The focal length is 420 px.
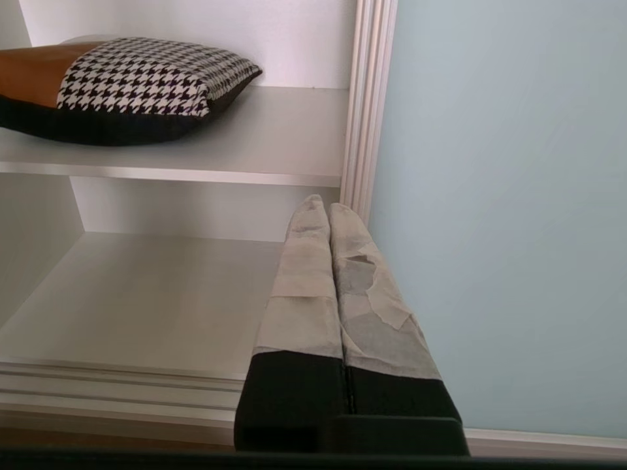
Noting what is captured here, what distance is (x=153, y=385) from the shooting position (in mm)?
840

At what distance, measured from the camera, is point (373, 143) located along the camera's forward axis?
49.7 cm

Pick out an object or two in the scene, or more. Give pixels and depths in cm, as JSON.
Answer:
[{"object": "floor track", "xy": [95, 386], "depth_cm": 84.0}, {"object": "cushion-like bag", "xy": [95, 85], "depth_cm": 59.6}]

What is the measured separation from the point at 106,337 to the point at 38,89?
565 millimetres

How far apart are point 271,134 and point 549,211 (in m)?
0.439

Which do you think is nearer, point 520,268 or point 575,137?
point 575,137

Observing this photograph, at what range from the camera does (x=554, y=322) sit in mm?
650

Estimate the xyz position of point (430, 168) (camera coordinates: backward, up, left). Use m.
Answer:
(-0.515, 0.080, -0.140)

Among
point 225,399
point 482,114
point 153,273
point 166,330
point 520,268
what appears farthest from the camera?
point 153,273

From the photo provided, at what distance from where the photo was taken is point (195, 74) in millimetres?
597

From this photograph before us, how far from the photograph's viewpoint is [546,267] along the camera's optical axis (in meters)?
0.594

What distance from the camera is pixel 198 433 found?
31.97 inches

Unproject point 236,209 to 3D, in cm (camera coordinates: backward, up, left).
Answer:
(-115.9, 6.9, 21.4)

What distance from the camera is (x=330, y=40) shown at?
91.7cm

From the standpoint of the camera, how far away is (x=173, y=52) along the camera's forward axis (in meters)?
0.698

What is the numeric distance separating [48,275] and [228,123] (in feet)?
2.335

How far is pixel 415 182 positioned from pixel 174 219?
849mm

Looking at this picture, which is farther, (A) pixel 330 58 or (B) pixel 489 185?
(A) pixel 330 58
